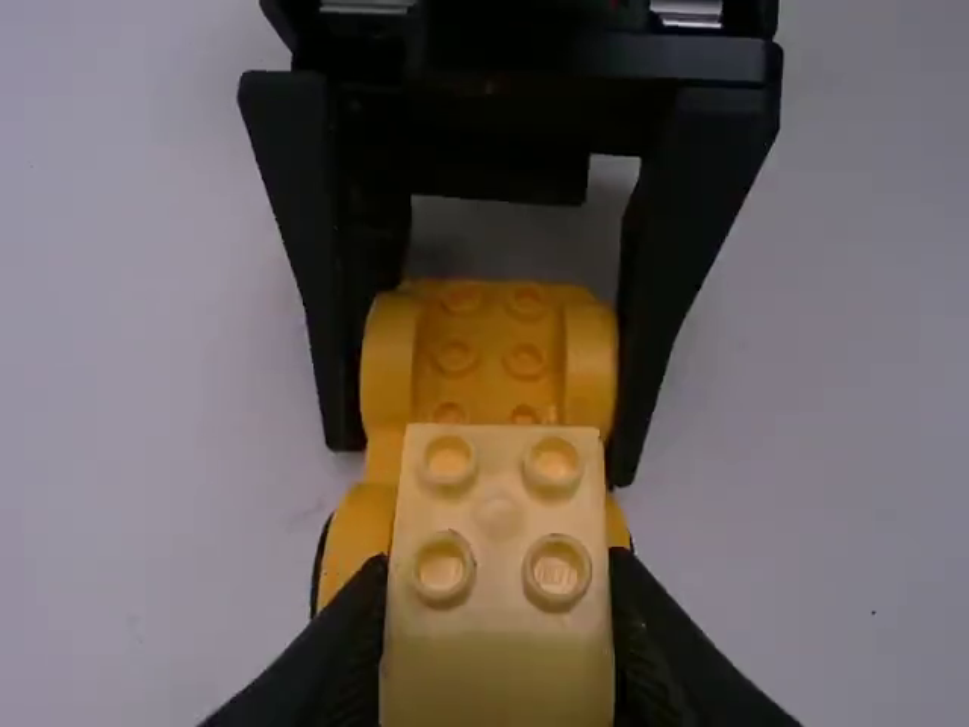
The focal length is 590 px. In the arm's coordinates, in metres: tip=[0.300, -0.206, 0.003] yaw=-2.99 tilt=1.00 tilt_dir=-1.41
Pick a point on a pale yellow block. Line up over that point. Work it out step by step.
Pale yellow block: at (500, 508)
Spot straight below the gripper: (500, 583)
Error right in the image: about 0.000 m
Error up in the image: about 0.008 m
Image right, in the arm's axes = (cos(yaw), sin(yaw)) = (cos(-2.99), sin(-2.99)) = (-0.989, -0.151)
Image up, in the arm's axes = (-sin(yaw), cos(yaw)) = (0.151, -0.989)
Move = error right * image right + error up * image up = 0.000 * (-0.989, -0.151) + 0.008 * (0.151, -0.989) = (0.001, -0.008) m
Target = tip + move = (0.300, -0.206) + (0.001, -0.008) = (0.301, -0.214) m
Distance to move = sqrt(0.001^2 + (-0.008)^2) = 0.008 m
Lined up before the move (within 0.02 m)? 0.008 < 0.02, so yes
